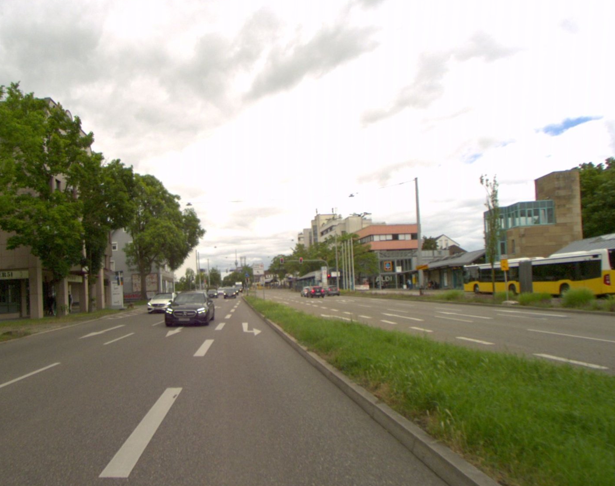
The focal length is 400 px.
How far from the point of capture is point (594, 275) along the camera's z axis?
28618 millimetres

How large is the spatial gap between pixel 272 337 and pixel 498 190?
22.0 m

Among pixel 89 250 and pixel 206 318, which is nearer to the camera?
pixel 206 318

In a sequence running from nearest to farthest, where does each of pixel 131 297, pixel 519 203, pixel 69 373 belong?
pixel 69 373 < pixel 519 203 < pixel 131 297

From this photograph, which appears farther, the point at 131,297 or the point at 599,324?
the point at 131,297

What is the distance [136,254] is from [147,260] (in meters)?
3.16

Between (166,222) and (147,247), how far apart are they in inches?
191

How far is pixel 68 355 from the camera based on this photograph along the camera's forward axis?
9292 mm

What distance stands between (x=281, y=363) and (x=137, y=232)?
4035 cm

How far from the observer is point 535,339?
12626 mm

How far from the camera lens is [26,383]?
20.8ft

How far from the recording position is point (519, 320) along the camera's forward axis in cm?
1856

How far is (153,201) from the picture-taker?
4088 cm

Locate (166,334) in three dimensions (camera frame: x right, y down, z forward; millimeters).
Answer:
(-5379, 3385, 13862)

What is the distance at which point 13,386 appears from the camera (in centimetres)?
608

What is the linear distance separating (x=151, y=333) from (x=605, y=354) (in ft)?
42.8

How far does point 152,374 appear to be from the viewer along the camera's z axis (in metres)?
7.30

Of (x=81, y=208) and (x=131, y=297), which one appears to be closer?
(x=81, y=208)

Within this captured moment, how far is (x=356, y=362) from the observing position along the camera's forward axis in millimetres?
6804

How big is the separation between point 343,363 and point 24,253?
77.2ft

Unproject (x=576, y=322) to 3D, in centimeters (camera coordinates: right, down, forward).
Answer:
(992, 320, 1768)

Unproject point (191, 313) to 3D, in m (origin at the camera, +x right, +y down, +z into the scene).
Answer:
(-4.98, 2.91, 15.83)

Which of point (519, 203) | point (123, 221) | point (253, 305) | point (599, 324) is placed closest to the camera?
point (599, 324)
